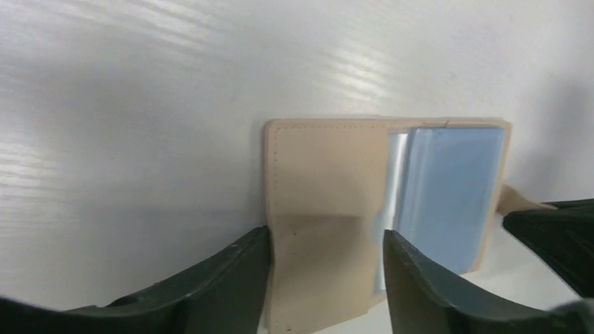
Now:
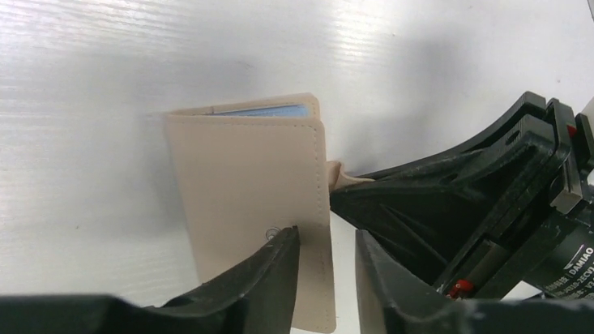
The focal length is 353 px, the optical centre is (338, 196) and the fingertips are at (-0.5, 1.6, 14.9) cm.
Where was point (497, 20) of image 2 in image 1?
out of view
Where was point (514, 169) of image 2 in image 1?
out of view
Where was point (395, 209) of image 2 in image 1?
[582, 238]
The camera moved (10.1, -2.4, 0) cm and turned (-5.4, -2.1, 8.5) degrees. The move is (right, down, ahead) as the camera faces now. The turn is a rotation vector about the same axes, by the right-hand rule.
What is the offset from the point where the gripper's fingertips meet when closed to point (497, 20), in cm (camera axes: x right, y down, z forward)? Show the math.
Match in image 1: out of view, so can't triangulate
Estimated depth ≈ 26.5 cm
Right of the camera ≈ 12.1 cm
Down from the camera ≈ -13.3 cm
From the fingertips = (right, down, depth) - fingertips = (12.1, -13.3, 26.5) - (-0.5, 1.6, 14.9) = (12.6, -14.9, 11.6) cm
Between the fingers? no
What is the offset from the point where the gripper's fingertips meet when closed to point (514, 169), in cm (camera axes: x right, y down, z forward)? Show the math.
Match in image 1: out of view, so can't triangulate
Estimated depth ≈ 14.0 cm
Right of the camera = (x - centre x) * depth / focal length = (514 - 338) * 14.0 / 353 = 7.0 cm
Down from the camera = (y - centre y) * depth / focal length = (169 - 196) * 14.0 / 353 = -1.1 cm
From the fingertips = (right, down, depth) - fingertips = (7.0, -1.1, 14.0) - (-0.5, 1.6, 14.9) = (7.5, -2.7, -0.9) cm
Between the fingers? no
